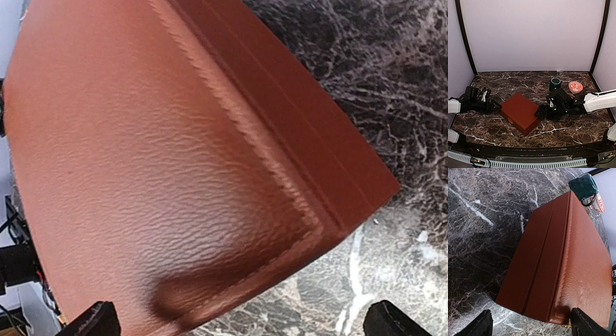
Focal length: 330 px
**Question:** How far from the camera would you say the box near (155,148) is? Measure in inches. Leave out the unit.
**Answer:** 3.8

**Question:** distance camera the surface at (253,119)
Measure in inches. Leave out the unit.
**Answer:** 3.0

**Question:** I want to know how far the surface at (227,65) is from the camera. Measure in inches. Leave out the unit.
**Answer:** 3.3

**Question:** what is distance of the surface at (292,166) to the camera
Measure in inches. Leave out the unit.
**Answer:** 2.9

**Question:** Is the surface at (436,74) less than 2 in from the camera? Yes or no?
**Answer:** no

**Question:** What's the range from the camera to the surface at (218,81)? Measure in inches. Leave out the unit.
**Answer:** 3.2

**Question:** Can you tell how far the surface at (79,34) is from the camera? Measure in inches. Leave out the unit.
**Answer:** 4.9

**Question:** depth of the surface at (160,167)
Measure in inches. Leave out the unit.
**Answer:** 3.7

